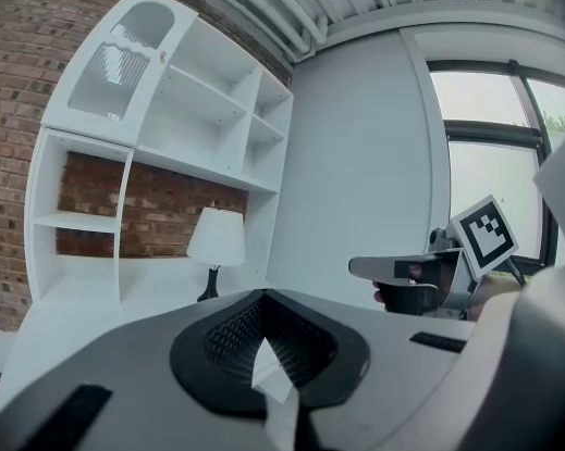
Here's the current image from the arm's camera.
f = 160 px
**Question:** How far is the surface at x=117, y=237 located from the surface at x=182, y=315?
**Answer:** roughly 19.8 inches

**Question:** Please give distance of the surface at x=405, y=280 from the surface at x=232, y=182.
**Answer:** roughly 29.4 inches

**Question:** Tell me how much more distant the surface at x=322, y=279 is than the surface at x=182, y=315.
**Answer:** roughly 39.9 inches

**Question:** Would the surface at x=405, y=280 be farther from the viewpoint than the surface at x=232, y=182?
**Answer:** no

**Question:** depth of the surface at x=117, y=237
**Answer:** roughly 13.3 inches

**Question:** Report the depth value at the surface at x=231, y=264.
**Answer:** roughly 19.5 inches

**Question:** Estimate, in the real 3D scene, the distance from the surface at x=231, y=264 to the surface at x=224, y=241.
**Answer:** roughly 3.0 inches

**Question:** How far is the surface at x=224, y=241 from where the picture was taken?
**Answer:** roughly 19.3 inches

